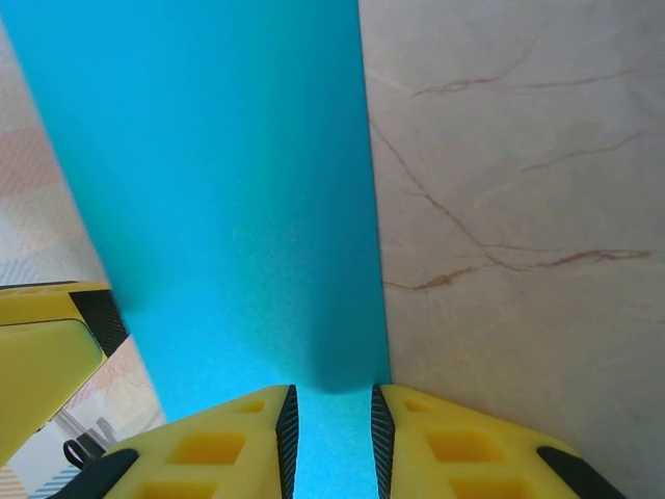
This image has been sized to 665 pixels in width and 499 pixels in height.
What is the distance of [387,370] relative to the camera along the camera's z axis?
8.7 cm

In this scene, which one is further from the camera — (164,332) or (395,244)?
(164,332)

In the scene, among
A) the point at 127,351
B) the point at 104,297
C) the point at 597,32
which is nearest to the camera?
the point at 597,32

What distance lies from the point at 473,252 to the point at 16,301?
165 millimetres

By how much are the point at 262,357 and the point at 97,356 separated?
5.2 centimetres

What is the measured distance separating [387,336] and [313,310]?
0.02 m

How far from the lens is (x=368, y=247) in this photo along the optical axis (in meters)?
0.08

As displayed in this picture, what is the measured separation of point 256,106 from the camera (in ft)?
0.24

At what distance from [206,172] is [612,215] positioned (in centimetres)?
7.2

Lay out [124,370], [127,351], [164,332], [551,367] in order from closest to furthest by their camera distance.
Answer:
[551,367] < [164,332] < [127,351] < [124,370]

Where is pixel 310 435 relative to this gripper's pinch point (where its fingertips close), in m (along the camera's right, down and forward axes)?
(-0.006, 0.015, 0.017)

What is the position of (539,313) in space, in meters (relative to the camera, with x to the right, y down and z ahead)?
(0.032, 0.010, 0.062)

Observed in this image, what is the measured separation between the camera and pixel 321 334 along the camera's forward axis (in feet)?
0.30

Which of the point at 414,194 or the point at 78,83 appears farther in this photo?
the point at 78,83

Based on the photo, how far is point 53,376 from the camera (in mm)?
109

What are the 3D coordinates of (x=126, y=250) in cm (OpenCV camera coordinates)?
(-5.7, 0.0, 11.5)

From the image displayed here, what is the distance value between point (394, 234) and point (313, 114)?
2.5 centimetres

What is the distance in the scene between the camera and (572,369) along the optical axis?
62 mm

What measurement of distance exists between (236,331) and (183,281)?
0.064 ft

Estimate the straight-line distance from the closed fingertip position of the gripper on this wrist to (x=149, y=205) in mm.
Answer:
66

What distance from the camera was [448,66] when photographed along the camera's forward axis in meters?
0.06

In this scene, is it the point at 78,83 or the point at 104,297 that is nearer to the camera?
the point at 78,83

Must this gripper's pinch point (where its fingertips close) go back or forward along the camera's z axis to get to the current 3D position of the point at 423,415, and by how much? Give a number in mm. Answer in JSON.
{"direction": "back", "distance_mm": 20}

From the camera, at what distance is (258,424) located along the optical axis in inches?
2.77

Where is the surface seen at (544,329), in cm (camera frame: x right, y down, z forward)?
(3.3, 1.2, 6.2)

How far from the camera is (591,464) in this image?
2.64 inches

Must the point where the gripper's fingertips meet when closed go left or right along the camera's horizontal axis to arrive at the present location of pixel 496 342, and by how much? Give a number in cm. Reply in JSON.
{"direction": "right", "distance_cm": 2.7}
